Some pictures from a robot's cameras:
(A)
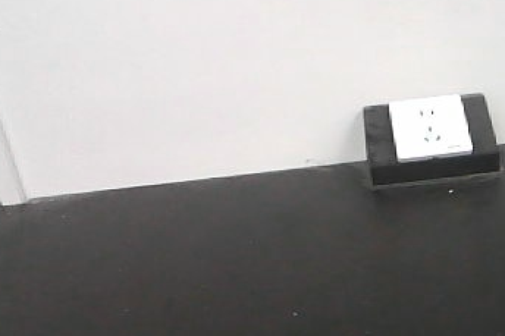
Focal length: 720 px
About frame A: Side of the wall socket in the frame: right.
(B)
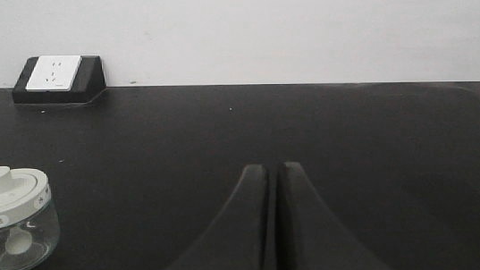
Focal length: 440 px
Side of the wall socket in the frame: left.
